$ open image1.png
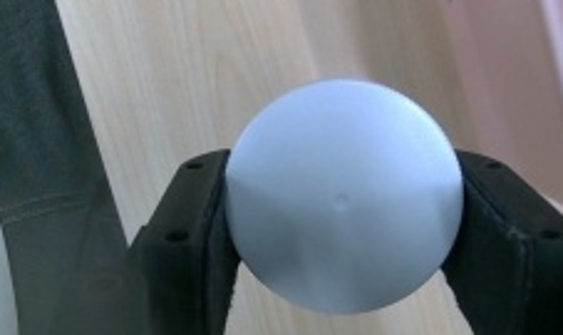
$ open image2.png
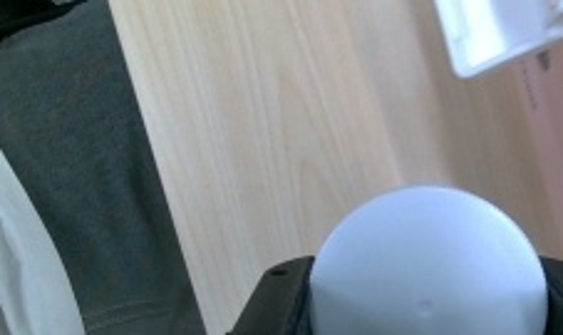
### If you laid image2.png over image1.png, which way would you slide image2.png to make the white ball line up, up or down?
up

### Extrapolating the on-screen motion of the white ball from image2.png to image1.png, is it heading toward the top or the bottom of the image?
the top

